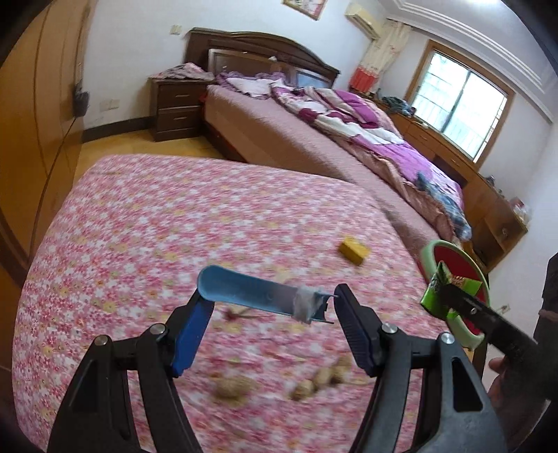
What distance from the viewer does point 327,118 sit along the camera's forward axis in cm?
110.0

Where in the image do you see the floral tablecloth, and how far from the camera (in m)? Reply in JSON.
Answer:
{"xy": [157, 227], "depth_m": 0.225}

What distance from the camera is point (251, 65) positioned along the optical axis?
5.291ft

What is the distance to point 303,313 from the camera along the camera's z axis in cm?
10.9

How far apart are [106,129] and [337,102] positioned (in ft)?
6.485

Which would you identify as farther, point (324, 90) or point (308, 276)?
point (324, 90)

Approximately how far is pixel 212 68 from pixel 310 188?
1786mm

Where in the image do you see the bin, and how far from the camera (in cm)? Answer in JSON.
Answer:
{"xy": [427, 253], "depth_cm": 32.3}

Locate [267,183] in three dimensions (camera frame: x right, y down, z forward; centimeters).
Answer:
(-1.5, -7.7, 34.8)

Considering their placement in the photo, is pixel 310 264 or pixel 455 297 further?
pixel 310 264

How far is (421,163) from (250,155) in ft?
4.374

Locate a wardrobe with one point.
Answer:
(38,132)

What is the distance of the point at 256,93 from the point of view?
4.794 feet

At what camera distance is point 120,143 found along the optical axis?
1.292 m

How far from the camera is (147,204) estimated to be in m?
0.243

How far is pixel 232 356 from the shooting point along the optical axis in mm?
154

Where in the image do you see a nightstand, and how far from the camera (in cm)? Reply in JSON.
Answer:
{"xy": [176, 108], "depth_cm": 133.1}

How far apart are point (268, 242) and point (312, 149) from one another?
76.1 centimetres

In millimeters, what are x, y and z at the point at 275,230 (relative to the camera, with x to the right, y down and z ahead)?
(-1, 0, 278)

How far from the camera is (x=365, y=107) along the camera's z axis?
141.4cm

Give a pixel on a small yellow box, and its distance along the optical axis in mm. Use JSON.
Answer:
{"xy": [354, 250], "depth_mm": 272}

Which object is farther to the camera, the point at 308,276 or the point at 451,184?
the point at 451,184

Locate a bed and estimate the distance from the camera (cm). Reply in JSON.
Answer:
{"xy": [314, 146], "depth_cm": 91.0}
